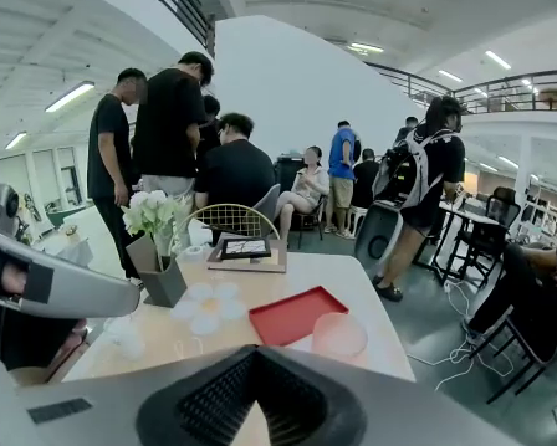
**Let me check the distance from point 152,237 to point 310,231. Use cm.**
237.7 cm

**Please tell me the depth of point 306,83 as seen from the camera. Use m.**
2.657 m

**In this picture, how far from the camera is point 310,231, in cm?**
265.1 cm

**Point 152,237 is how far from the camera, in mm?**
401 mm

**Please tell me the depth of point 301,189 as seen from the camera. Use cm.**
218.6 cm

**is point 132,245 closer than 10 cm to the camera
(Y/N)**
N

